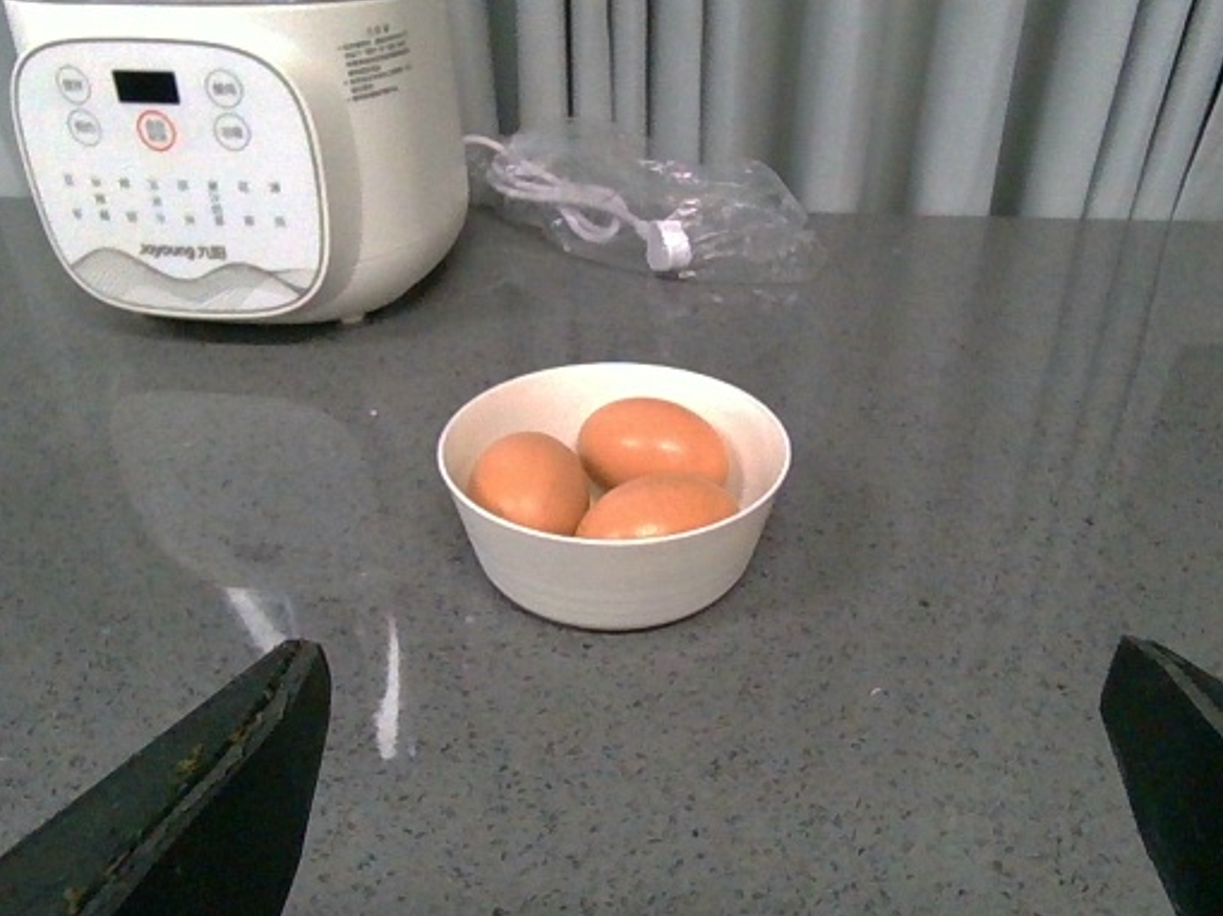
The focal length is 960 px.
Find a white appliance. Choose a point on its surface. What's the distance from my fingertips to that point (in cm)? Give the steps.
Where the fingertips would meet: at (695, 667), depth ≈ 10.0 cm
White appliance: at (238, 106), depth ≈ 42.8 cm
Ahead = object depth - fingertip depth = 42.8 - 10.0 = 32.8 cm
Right of the fingertips ≈ -18.0 cm
Down from the fingertips ≈ -17.9 cm
Distance = sqrt(ahead^2 + right^2 + down^2) = sqrt(32.8^2 + (-18.0)^2 + (-17.9)^2) = 41.5 cm
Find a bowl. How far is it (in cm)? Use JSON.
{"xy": [583, 583], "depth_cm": 29.1}
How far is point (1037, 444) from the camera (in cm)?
41.9
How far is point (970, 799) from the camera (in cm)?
25.4
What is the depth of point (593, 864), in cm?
23.7
